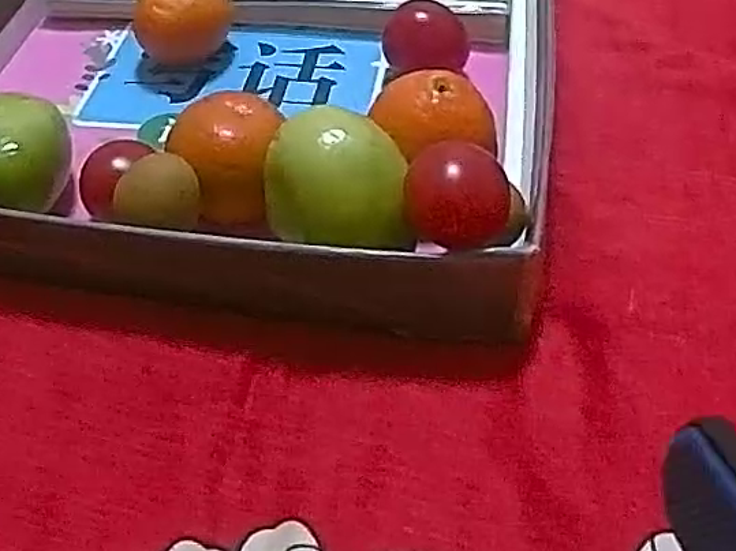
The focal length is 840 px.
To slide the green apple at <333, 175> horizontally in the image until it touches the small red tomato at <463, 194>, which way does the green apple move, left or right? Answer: right
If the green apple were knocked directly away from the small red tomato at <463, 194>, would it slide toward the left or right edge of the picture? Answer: left
